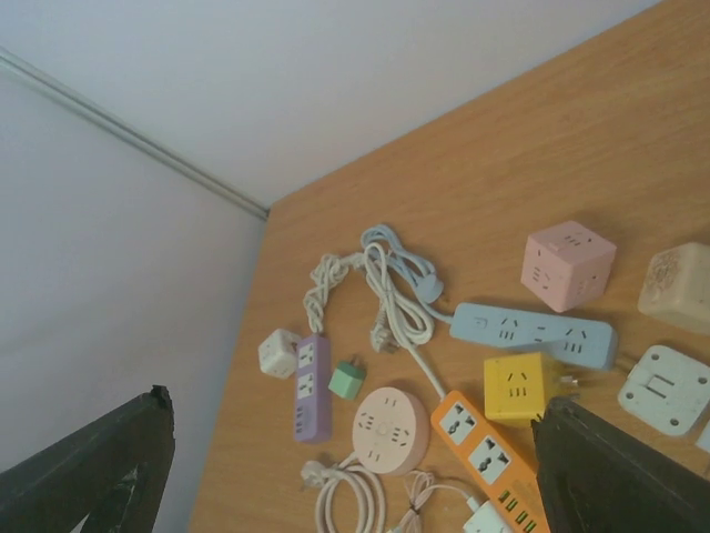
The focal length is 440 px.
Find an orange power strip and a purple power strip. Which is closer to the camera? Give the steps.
Orange power strip: pixel (501, 472), depth ≈ 40.7 cm
Purple power strip: pixel (314, 419), depth ≈ 61.4 cm
Comparison: 40.7 < 61.4
Closer: orange power strip
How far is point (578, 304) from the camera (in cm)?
45.0
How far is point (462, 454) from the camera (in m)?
0.44
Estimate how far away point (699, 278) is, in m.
0.32
